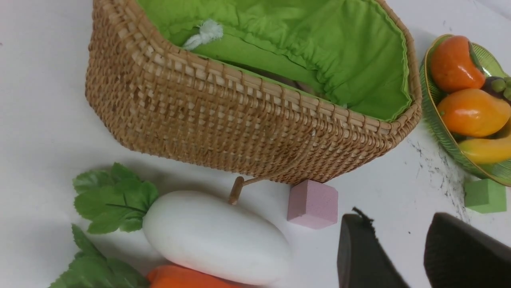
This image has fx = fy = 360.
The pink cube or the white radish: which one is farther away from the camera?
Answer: the pink cube
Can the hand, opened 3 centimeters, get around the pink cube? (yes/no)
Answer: no
